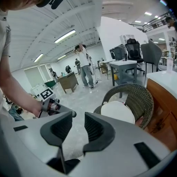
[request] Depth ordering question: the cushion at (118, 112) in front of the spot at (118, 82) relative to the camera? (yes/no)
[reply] Yes
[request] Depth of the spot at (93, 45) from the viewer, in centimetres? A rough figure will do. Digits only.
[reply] 467
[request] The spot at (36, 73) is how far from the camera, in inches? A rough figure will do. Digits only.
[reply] 142
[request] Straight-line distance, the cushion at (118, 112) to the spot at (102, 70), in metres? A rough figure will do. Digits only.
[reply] 3.55
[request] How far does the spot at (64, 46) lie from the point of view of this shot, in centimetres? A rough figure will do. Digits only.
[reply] 344
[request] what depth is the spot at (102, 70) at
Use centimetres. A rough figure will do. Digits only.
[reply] 365
